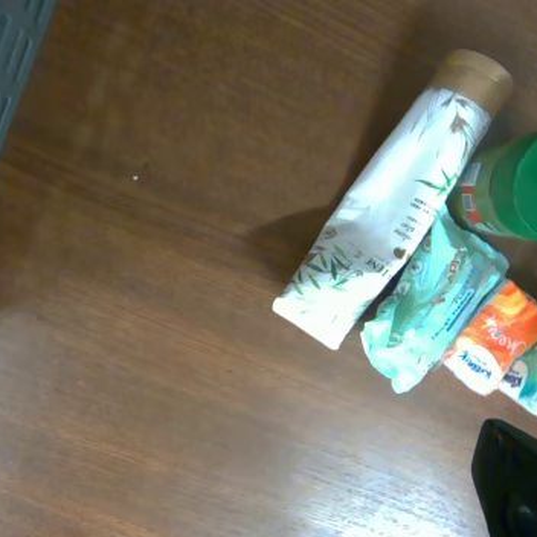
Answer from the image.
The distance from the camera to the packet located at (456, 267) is 33.0 centimeters.
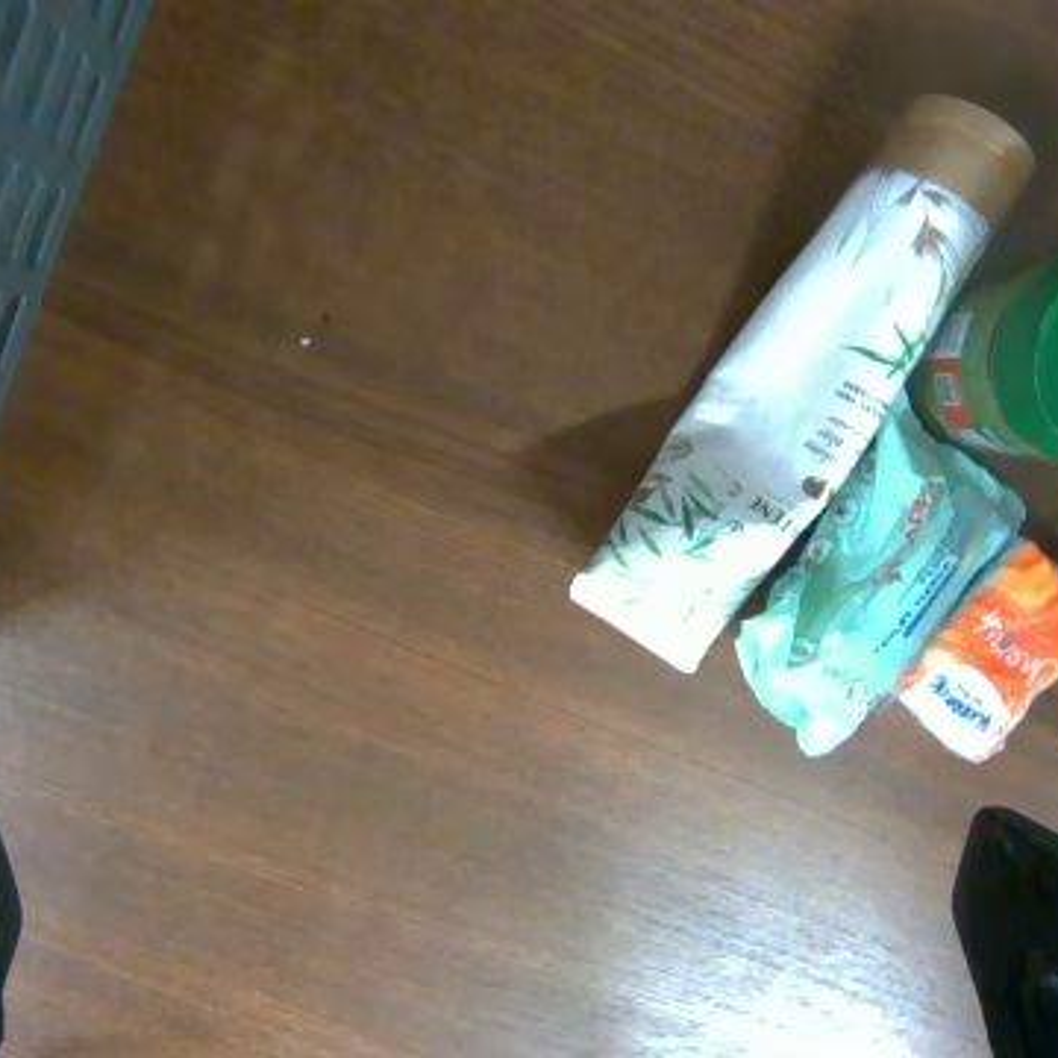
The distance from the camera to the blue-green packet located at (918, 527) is 32.9 centimeters.
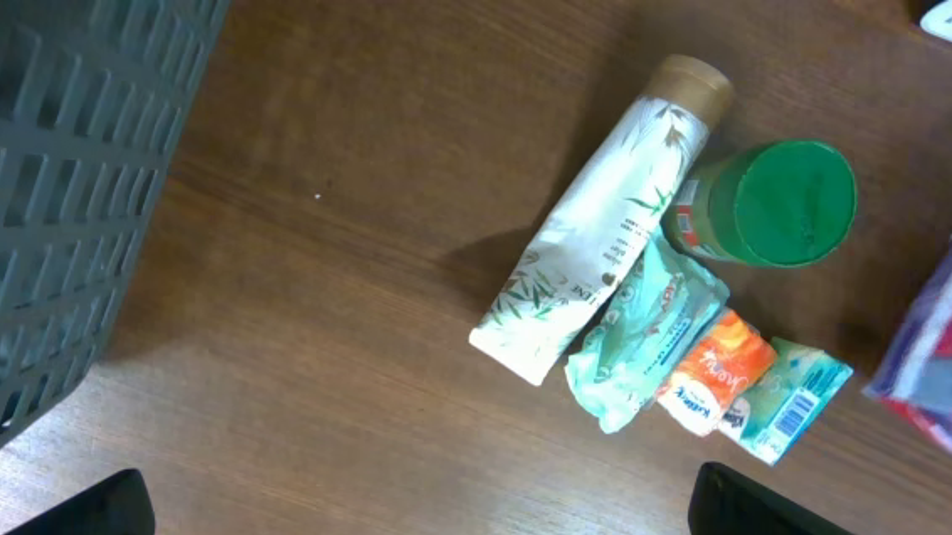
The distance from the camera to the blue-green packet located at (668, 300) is 32.9 centimeters.
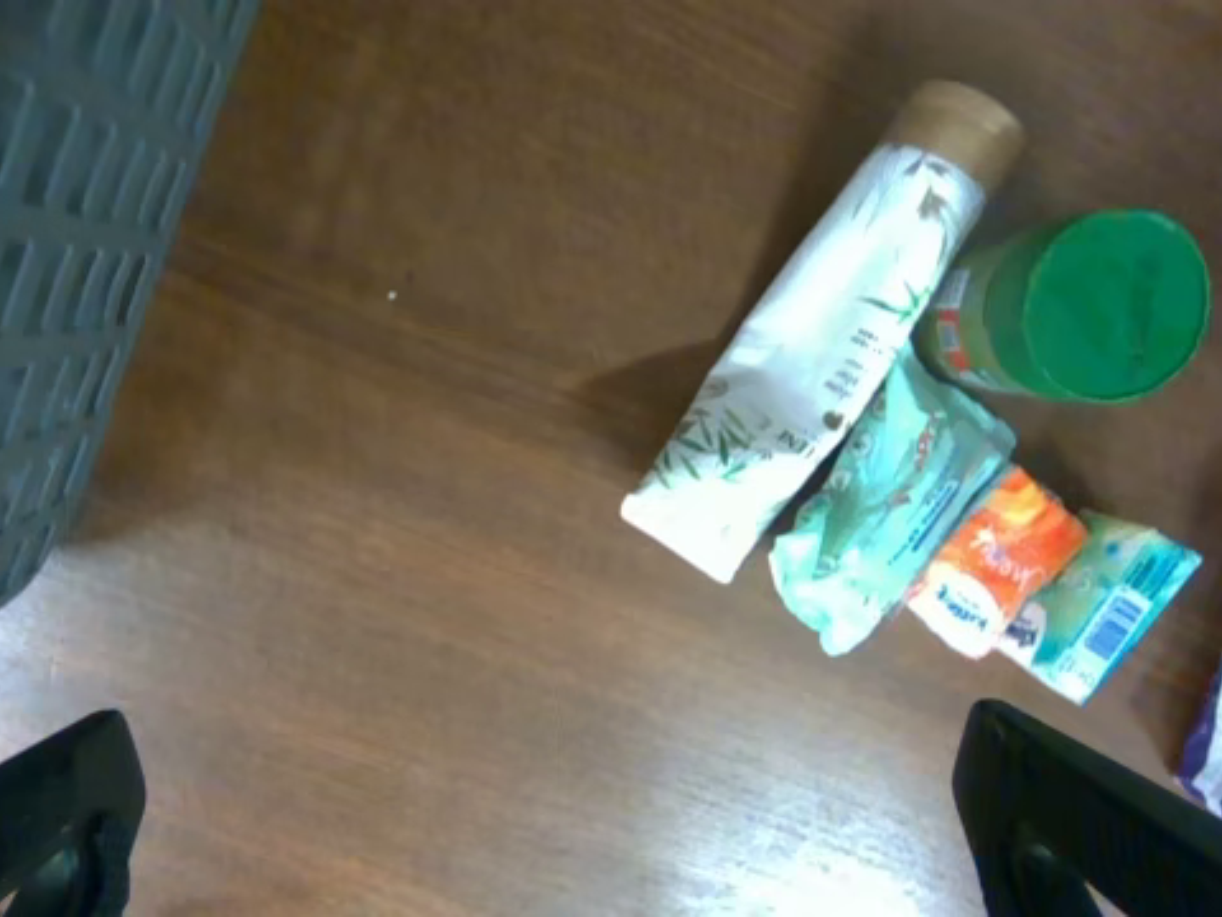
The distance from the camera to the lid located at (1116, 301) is 27.9 centimeters.
